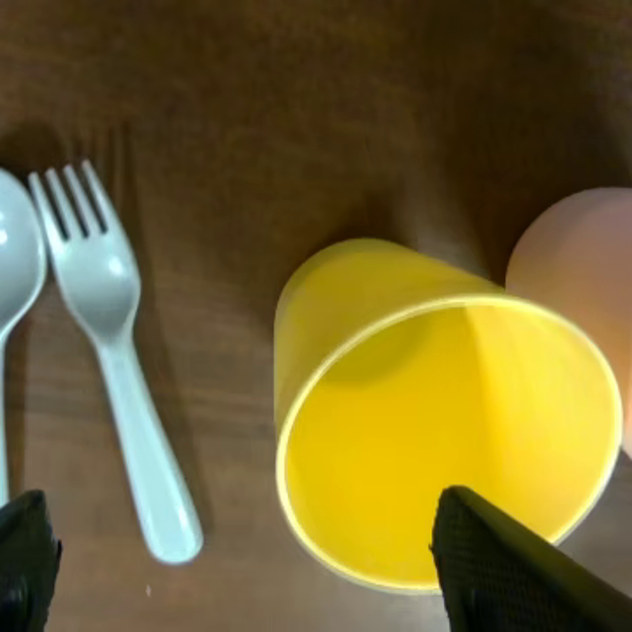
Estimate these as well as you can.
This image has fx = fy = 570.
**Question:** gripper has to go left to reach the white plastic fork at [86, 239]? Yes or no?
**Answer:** yes

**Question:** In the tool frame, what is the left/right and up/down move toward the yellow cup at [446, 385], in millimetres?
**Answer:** It's 60 mm right and 23 mm down in the gripper's frame.

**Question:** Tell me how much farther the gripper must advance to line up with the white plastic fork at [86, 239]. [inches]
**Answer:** Estimated 3.9 in.

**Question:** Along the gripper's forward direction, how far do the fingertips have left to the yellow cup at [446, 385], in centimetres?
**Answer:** 7.7 cm more.

